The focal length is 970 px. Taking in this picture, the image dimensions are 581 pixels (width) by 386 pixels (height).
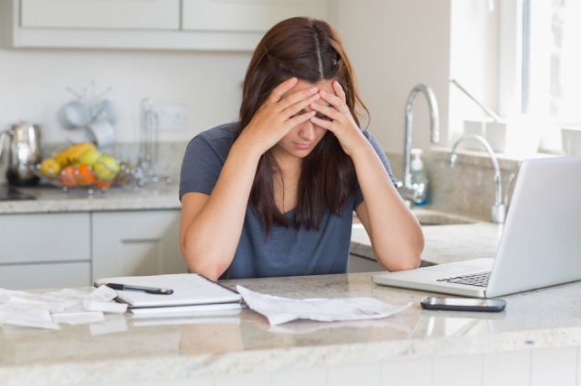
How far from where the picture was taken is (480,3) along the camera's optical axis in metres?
3.09

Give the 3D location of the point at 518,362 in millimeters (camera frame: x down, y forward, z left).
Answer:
(266, 1515, -357)

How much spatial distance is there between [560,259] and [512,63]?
147cm

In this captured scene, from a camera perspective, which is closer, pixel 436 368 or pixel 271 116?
pixel 436 368

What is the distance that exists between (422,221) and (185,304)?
1.68 metres

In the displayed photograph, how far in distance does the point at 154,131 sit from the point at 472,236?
162 centimetres

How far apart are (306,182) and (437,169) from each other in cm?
120

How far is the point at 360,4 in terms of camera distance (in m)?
3.61

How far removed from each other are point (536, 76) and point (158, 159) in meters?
1.52

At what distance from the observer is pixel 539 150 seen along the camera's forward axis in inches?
116

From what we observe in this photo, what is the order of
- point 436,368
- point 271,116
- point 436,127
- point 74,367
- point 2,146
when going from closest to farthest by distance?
point 74,367
point 436,368
point 271,116
point 436,127
point 2,146

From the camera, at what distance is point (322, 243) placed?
2045mm

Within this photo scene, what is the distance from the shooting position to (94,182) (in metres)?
3.27

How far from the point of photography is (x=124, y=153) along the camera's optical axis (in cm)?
374

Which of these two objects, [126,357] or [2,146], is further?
[2,146]

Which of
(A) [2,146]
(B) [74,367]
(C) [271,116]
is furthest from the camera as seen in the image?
(A) [2,146]

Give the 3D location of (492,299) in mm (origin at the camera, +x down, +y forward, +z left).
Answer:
(173, 1562, -327)

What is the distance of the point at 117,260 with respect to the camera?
314cm

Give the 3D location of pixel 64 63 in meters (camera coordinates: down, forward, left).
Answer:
(-0.49, 3.62, 0.85)

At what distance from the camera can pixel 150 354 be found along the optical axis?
121cm

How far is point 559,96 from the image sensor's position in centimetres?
287

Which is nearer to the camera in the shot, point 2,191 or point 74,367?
point 74,367

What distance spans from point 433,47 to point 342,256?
1.27 m
